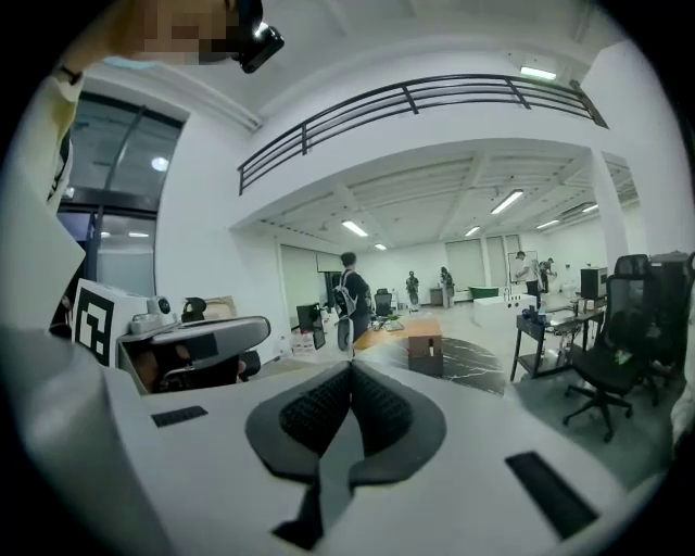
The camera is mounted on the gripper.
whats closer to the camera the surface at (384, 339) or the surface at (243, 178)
surface at (384, 339)
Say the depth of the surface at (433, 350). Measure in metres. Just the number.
0.74
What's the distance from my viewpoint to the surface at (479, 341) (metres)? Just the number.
2.82
